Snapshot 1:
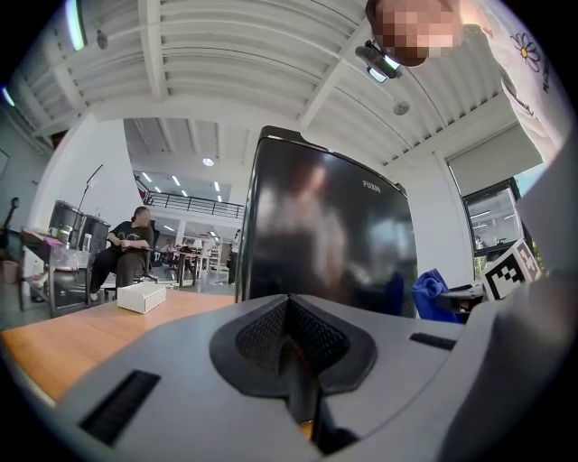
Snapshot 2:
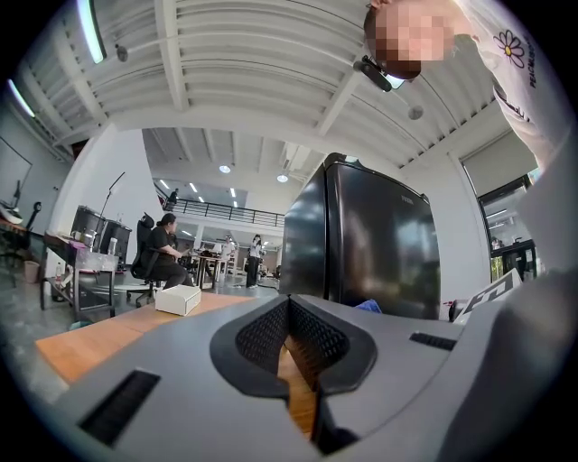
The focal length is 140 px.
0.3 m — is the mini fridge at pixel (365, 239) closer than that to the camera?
Yep.
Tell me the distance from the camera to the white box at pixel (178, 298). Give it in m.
0.45 m.
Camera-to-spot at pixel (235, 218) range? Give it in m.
5.76 m.
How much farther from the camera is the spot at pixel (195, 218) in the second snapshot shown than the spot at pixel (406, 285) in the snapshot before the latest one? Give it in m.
5.16 m.
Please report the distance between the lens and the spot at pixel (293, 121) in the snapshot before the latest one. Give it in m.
1.58 m.
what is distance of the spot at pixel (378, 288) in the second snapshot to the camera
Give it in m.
0.19 m.
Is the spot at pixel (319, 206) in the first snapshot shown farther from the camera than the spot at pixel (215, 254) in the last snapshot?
Nope.
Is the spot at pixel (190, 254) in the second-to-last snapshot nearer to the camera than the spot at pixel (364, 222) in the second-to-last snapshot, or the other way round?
The spot at pixel (364, 222) in the second-to-last snapshot.
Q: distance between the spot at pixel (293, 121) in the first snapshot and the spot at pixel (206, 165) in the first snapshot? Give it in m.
5.43 m.
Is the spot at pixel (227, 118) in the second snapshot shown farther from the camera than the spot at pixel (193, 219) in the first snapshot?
Nope.
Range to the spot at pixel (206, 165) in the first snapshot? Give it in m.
5.27 m.
